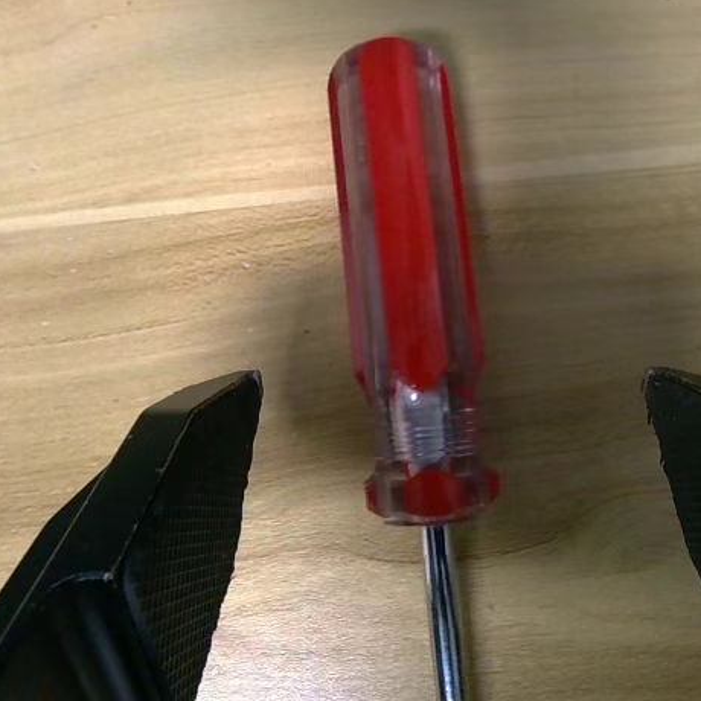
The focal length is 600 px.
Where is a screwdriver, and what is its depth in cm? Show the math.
Position in the image: (415, 326)
Edge pixels: (355, 376), (482, 363)
Span in the image = sqrt((482 - 355)^2 + (376 - 363)^2) = 128 px
Real span: about 2.3 cm
Depth = focal length * real span / span in the image = 600 * 2.3 / 128 = 10.8 cm
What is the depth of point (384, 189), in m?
0.108
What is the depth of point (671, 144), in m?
0.129
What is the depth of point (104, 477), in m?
0.066
